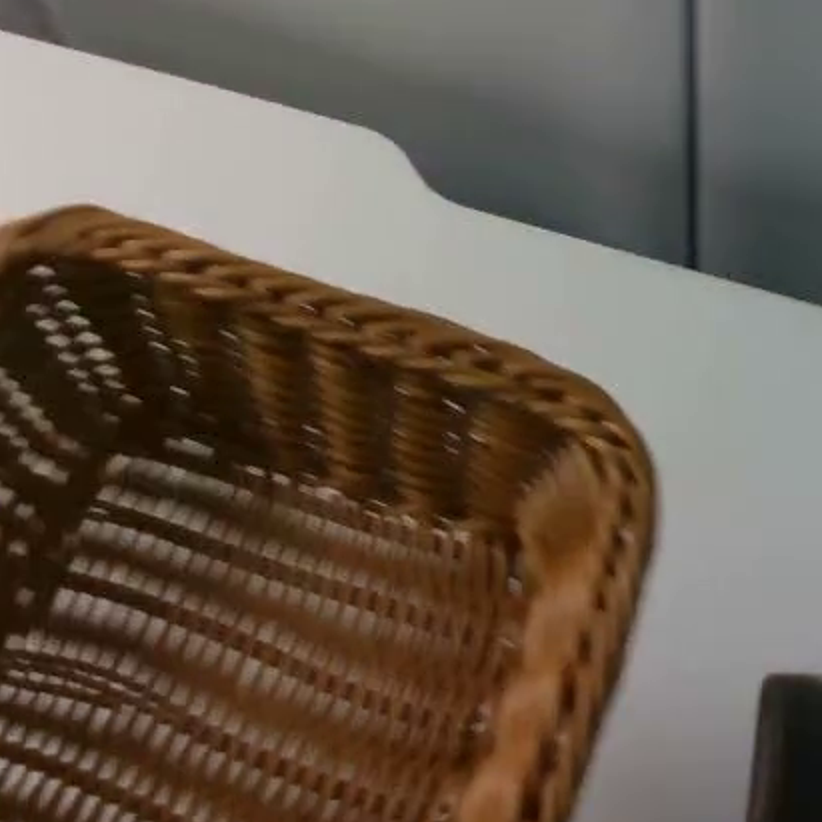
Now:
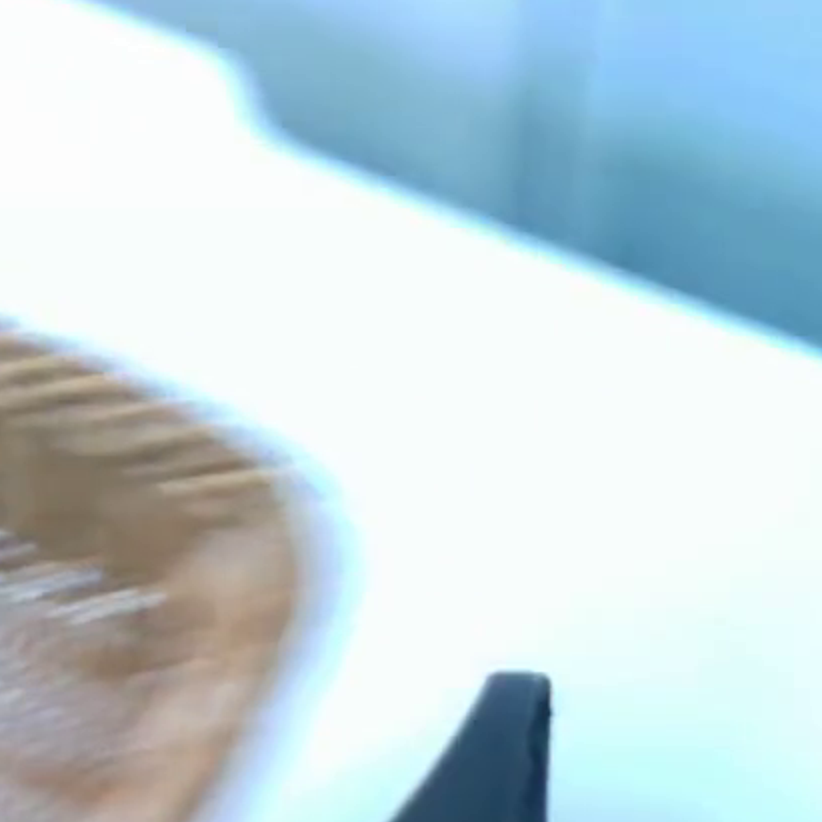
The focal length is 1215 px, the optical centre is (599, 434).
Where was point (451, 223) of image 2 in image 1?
[598, 261]
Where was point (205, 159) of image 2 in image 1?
[377, 222]
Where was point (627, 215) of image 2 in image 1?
[749, 246]
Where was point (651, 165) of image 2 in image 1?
[771, 198]
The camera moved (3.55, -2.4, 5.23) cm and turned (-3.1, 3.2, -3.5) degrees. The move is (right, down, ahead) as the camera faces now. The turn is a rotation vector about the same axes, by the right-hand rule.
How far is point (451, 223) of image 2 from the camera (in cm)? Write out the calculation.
Match in image 1: (598, 261)
Lens distortion: small
Without the rotation = (598, 261) rotated by (3.1, -3.2, 3.5) degrees = (542, 191)
Parallax in x = 542 - 451 = 91 px
Pixels from centre = 542 - 599 = -57 px
Depth = (focal length * move right - pixels from centre * move ahead) / parallax = (1215 * 3.55 - (-57) * 5.23) / 91 = (4313.25 - (-298.11)) / 91 = 4611.36 / 91 = 50.7 cm
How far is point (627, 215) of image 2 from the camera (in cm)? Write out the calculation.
Match in image 1: (749, 246)
Lens distortion: small
Without the rotation = (749, 246) rotated by (3.1, -3.2, 3.5) degrees = (695, 187)
Parallax in x = 695 - 627 = 68 px
Pixels from centre = 695 - 599 = 96 px
Depth = (focal length * move right - pixels from centre * move ahead) / parallax = (1215 * 3.55 - 96 * 5.23) / 68 = (4313.25 - 502.08) / 68 = 3811.17 / 68 = 56.0 cm
